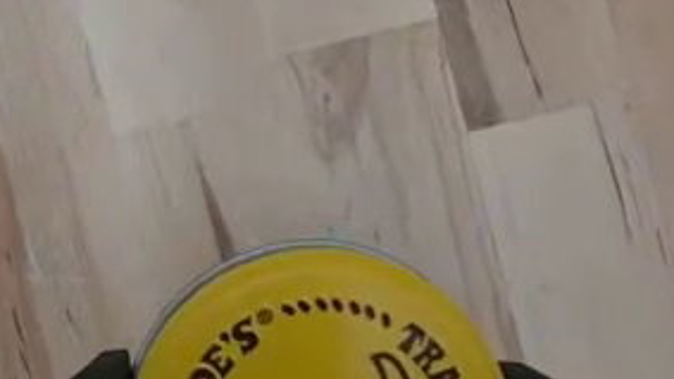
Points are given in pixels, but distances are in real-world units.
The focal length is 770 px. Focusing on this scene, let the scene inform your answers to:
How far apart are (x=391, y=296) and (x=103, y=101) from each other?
13.1 cm

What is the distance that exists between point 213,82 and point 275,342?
0.124 m

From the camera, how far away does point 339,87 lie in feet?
0.683

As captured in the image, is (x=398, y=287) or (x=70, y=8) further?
(x=70, y=8)

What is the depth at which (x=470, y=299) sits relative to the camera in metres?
0.207

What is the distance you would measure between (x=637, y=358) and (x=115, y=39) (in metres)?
0.162

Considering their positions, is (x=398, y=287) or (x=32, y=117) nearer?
(x=398, y=287)

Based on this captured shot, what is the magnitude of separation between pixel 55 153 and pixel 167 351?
0.406 feet

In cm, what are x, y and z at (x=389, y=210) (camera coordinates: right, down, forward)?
(1.3, 0.6, 20.6)

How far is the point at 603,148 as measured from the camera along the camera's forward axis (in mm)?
214

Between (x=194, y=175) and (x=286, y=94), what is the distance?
0.032m

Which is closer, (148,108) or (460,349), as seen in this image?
(460,349)

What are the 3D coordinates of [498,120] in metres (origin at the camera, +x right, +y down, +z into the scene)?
(0.042, -0.018, 0.212)

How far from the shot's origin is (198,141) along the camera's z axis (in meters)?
0.203

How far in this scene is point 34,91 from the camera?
19.9 cm

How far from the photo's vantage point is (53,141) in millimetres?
199

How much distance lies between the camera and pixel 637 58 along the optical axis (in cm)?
21.8

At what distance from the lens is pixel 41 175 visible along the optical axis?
19.7 centimetres

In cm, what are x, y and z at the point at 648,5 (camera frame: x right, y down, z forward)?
(8.1, -4.8, 21.9)

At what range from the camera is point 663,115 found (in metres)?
0.217

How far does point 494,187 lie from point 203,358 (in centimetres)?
13.4
